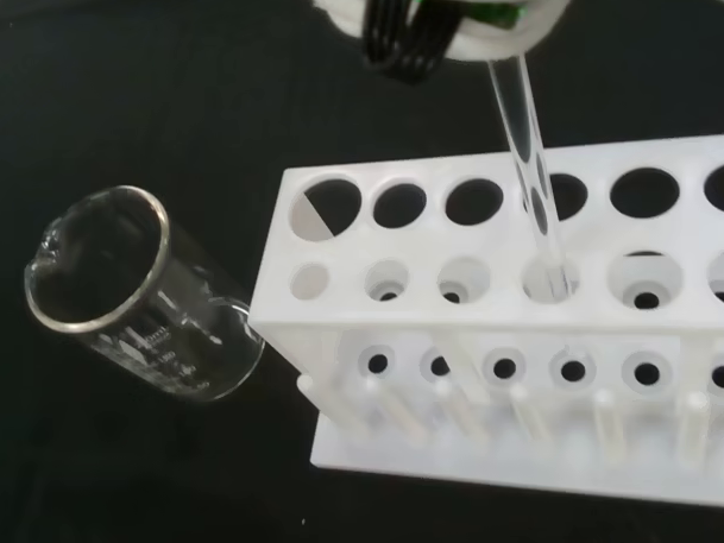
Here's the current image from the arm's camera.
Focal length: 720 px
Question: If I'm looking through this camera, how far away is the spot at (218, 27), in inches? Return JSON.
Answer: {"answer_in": 20.4}

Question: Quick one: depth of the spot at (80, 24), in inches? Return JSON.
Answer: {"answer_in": 22.8}

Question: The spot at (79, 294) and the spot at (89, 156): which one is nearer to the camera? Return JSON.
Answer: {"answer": "spot at (79, 294)"}

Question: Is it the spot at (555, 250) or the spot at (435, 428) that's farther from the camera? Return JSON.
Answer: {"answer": "spot at (435, 428)"}

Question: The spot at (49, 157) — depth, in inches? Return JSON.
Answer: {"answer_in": 20.1}

